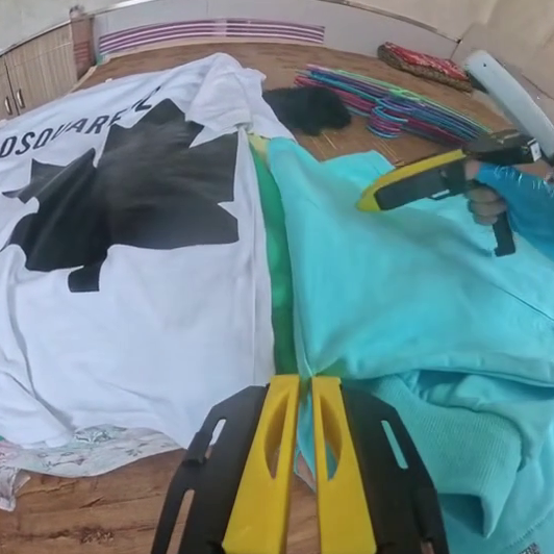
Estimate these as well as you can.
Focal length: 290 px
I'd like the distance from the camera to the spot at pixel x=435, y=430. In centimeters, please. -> 14 cm
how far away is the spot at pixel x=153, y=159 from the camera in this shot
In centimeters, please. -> 30 cm
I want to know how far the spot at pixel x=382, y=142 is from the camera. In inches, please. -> 23 in
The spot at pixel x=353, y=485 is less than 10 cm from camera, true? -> yes
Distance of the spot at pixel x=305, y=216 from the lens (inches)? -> 10 in
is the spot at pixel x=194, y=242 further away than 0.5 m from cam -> no
